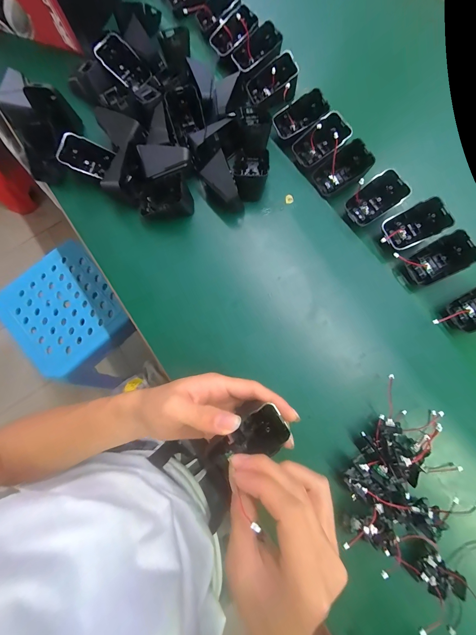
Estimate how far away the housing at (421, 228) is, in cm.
32.0
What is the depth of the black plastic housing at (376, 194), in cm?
32.9
